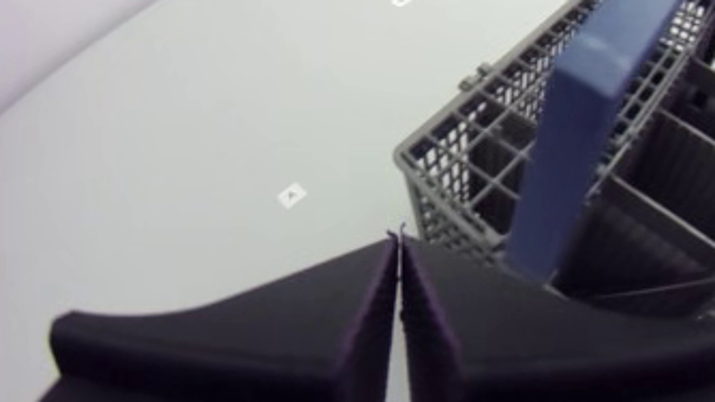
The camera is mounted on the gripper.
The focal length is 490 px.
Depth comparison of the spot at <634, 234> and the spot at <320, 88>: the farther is the spot at <320, 88>.
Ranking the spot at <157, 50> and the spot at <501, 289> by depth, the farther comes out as the spot at <157, 50>.
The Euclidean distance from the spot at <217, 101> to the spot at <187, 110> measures 31 mm.
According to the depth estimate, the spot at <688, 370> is 37 mm from the camera.
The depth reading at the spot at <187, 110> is 419 mm.
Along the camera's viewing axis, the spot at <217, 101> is 417 mm out.
